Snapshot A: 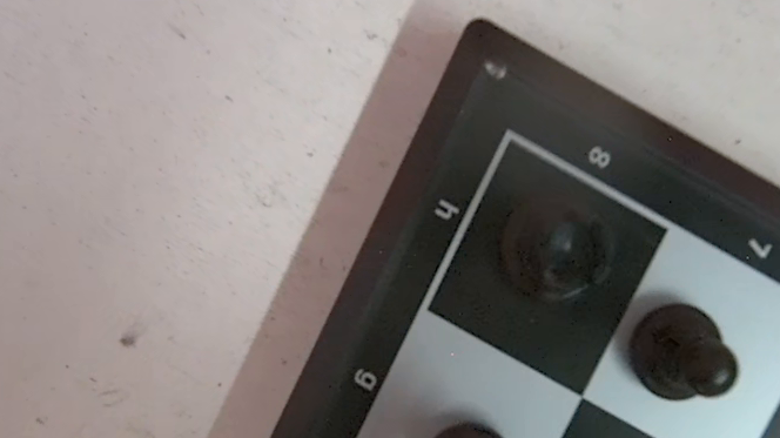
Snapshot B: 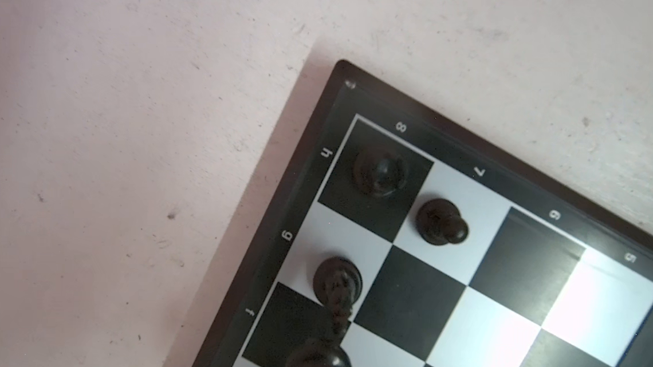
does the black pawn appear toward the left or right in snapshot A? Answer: right
